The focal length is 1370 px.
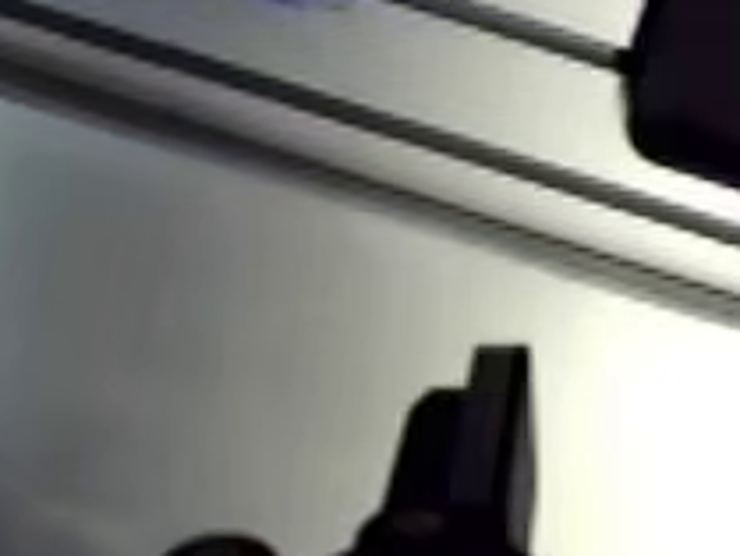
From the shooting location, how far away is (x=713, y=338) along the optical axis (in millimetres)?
490

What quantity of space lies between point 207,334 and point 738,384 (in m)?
0.208

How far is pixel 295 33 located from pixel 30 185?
0.129 meters

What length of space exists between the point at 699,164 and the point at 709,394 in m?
0.098

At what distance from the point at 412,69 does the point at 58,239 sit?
16.3cm

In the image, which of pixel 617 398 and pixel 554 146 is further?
pixel 617 398

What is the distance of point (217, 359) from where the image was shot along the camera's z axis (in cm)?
54.6

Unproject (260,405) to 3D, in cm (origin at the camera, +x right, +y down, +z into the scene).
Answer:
(-4.5, 5.2, 55.2)

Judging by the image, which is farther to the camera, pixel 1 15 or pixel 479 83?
pixel 1 15

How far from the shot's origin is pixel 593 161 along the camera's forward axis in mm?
478

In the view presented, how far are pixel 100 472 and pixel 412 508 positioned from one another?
18.84 inches

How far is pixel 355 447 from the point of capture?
55.1 centimetres

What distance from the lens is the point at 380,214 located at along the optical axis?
497 millimetres

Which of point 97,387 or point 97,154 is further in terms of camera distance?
point 97,387

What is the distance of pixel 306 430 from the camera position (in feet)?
1.811

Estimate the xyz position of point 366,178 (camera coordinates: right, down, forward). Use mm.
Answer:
(-1, -36, 503)

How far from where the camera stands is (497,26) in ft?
1.532

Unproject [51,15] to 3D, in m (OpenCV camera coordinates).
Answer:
(-0.124, -0.098, 0.505)

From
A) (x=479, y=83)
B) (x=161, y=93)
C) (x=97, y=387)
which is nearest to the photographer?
(x=479, y=83)

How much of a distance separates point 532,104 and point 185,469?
223 millimetres

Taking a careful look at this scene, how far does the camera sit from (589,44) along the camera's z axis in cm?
46.3

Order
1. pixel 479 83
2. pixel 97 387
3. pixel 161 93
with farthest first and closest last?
pixel 97 387 > pixel 161 93 > pixel 479 83

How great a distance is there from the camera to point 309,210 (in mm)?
503
